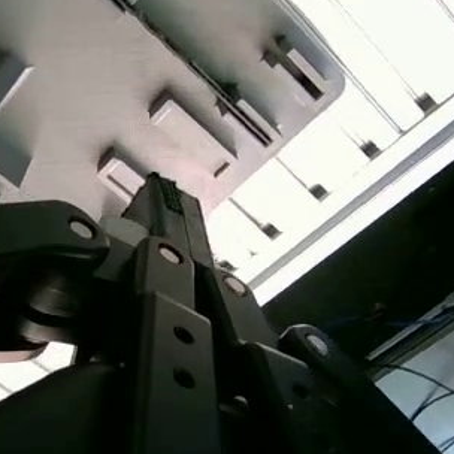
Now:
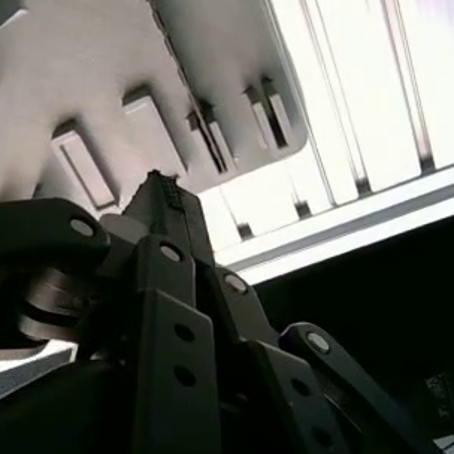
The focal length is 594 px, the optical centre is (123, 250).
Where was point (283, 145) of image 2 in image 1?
[319, 96]
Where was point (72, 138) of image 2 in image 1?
[115, 164]
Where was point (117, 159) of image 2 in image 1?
[163, 168]
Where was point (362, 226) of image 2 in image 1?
[440, 143]
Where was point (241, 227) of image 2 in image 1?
[313, 190]
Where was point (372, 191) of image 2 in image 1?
[437, 104]
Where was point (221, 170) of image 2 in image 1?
[266, 143]
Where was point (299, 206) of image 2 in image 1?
[365, 148]
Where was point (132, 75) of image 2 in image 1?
[148, 86]
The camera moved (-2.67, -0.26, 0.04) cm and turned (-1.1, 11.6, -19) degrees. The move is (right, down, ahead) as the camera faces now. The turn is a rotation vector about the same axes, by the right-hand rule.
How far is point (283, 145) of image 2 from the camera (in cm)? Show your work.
In image 1: (319, 96)
Lens distortion: small
Corrected for the turn = (319, 96) rotated by (1.1, -11.6, 19) degrees = (234, 142)
Shift in x = 234 − 283 = -49 px
Pixels from centre = 234 − 123 = 111 px
Depth = (focal length × move right − pixels from centre × move ahead) / shift = (594 × (-2.67) − 111 × 0.04) / (-49) = (-1585.98 − 4.44) / (-49) = -1590.42 / (-49) = 32.5 cm
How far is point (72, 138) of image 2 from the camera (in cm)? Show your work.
In image 1: (115, 164)
Lens distortion: small
Corrected for the turn = (115, 164) rotated by (1.1, -11.6, 19) degrees = (26, 133)
Shift in x = 26 − 72 = -46 px
Pixels from centre = 26 − 123 = -97 px
Depth = (focal length × move right − pixels from centre × move ahead) / shift = (594 × (-2.67) − (-97) × 0.04) / (-46) = (-1585.98 − (-3.88)) / (-46) = -1582.1 / (-46) = 34.4 cm
